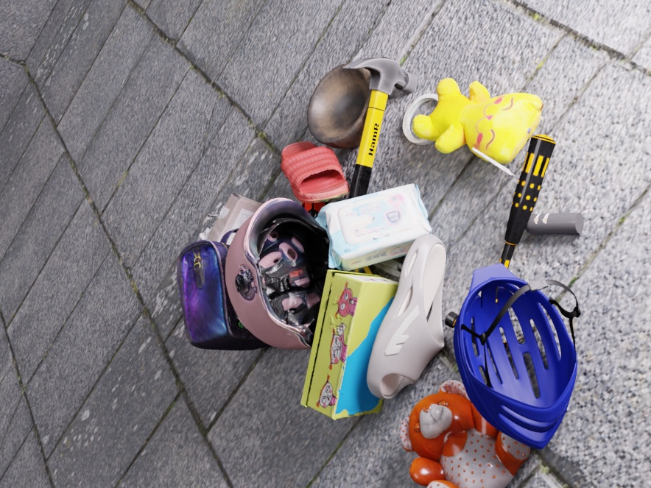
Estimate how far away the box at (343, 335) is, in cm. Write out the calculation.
Edges: (365, 273), (338, 419)
Real span ≈ 23.7 cm
Span in the image = √((365 - 338)² + (419 - 273)²) = 148 px
Focal length ≈ 680 px
Depth = focal length · real span / span in the image = 680 · 23.7 / 148 = 108.9 cm
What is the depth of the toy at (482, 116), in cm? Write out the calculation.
Edges: (413, 116), (526, 141)
Real span ≈ 18.5 cm
Span in the image = √((526 - 413)² + (141 - 116)²) = 116 px
Depth = focal length · real span / span in the image = 680 · 18.5 / 116 = 108.4 cm
